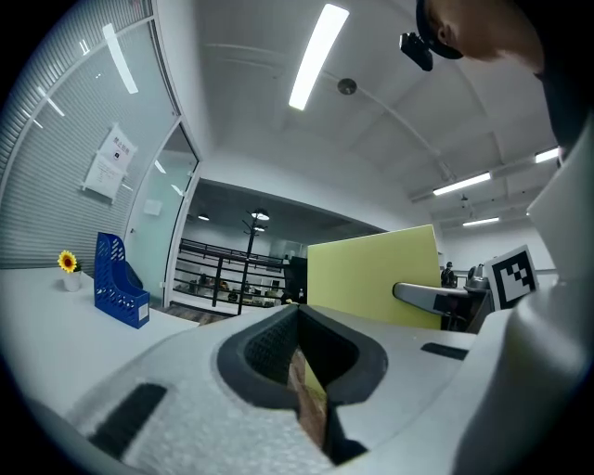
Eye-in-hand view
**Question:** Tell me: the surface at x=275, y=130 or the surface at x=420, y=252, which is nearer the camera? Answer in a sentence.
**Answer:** Of the surface at x=275, y=130 and the surface at x=420, y=252, the shallower in depth is the surface at x=420, y=252.

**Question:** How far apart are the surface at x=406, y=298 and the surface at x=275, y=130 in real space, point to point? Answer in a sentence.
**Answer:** The surface at x=275, y=130 lies at a distance from the surface at x=406, y=298 of about 3354 millimeters.

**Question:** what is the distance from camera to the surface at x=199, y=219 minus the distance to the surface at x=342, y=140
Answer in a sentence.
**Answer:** Taking the surface at x=342, y=140 as the reference, the surface at x=199, y=219 is farther away by 2053 millimeters.

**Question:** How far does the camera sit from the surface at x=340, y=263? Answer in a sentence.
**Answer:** Measured from the camera, the surface at x=340, y=263 is 254 millimeters away.

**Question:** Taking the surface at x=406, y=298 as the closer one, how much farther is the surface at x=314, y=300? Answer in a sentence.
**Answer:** The extra depth of the surface at x=314, y=300 over the surface at x=406, y=298 is 140 millimeters.

